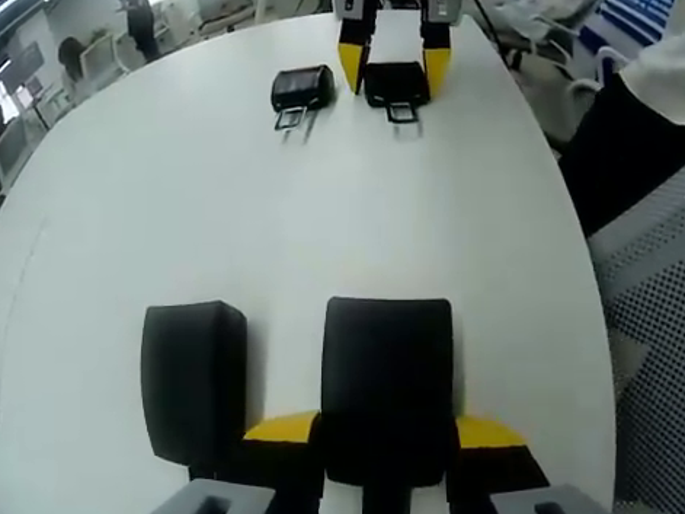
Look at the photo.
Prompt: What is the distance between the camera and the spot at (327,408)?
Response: The depth of the spot at (327,408) is 98 mm.

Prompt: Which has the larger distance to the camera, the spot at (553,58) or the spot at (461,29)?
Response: When the spot at (553,58) and the spot at (461,29) are compared by camera distance, the farther is the spot at (553,58).

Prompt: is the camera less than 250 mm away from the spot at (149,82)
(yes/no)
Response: no

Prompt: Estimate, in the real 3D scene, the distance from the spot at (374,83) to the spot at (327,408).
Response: The distance separating the spot at (374,83) and the spot at (327,408) is roughly 231 mm.

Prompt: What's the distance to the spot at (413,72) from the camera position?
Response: The spot at (413,72) lies at roughly 217 mm from the camera.

